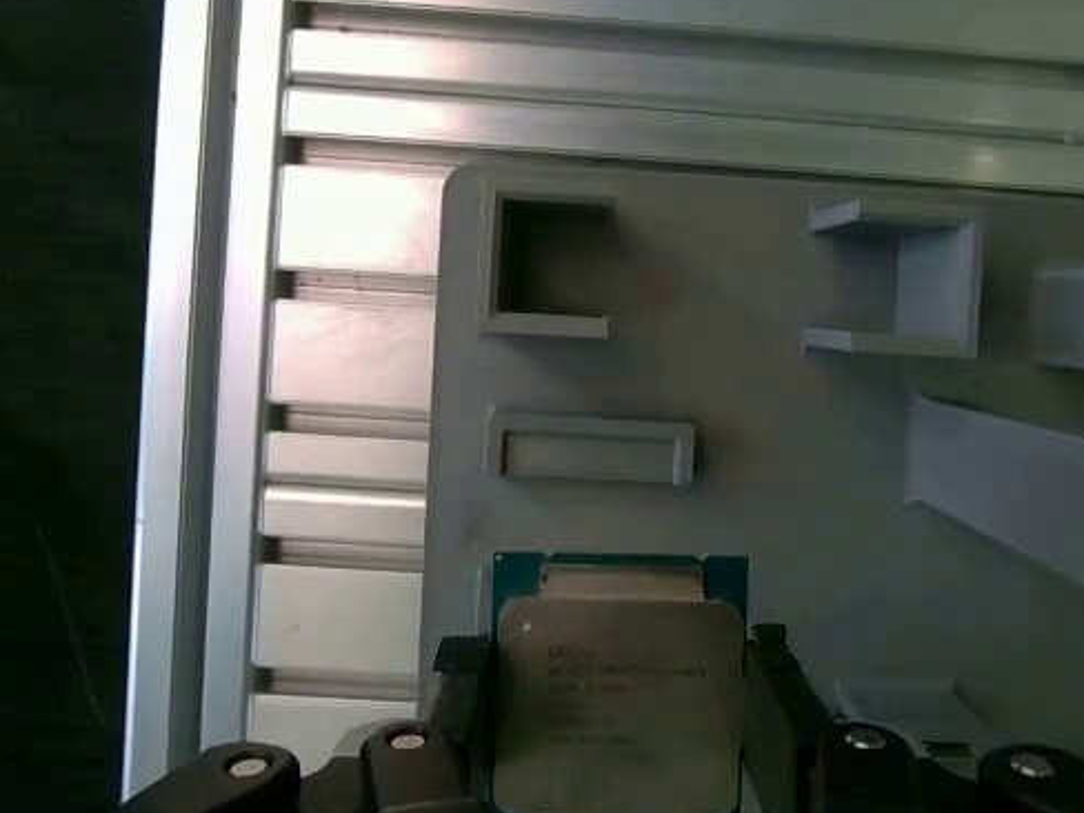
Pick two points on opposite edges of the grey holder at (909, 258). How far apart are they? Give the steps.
Real span ≈ 3.9 cm
Opposite edges: (889, 354), (897, 203)
Apparent span = sqrt((897 - 889)^2 + (354 - 203)^2) = 151 px
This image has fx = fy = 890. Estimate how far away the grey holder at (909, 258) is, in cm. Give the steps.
Depth = focal length * real span / apparent span = 890 * 3.9 / 151 = 23.0 cm
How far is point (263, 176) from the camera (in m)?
0.262
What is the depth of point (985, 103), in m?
0.267
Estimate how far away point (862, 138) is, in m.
0.266
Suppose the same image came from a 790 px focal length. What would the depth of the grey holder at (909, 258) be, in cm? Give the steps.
Depth = focal length * real span / apparent span = 790 * 3.9 / 151 = 20.4 cm
